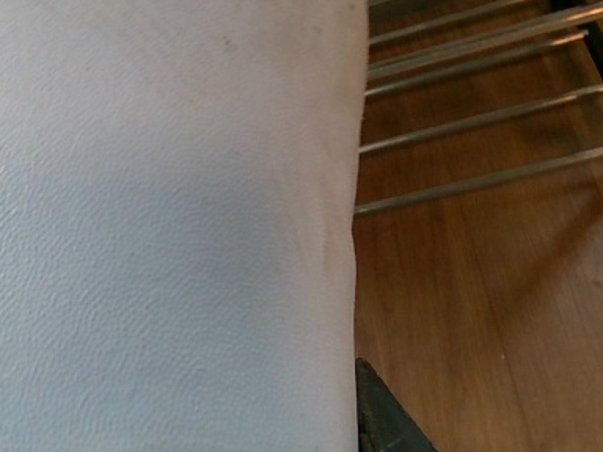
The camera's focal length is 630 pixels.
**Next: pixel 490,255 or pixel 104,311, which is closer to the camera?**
pixel 104,311

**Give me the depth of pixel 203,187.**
I'd say 74 mm.

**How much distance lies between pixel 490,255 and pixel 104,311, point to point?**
Somewhere around 544 mm.

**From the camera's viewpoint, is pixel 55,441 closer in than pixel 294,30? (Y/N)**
Y

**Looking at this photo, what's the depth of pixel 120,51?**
Roughly 78 mm from the viewpoint.

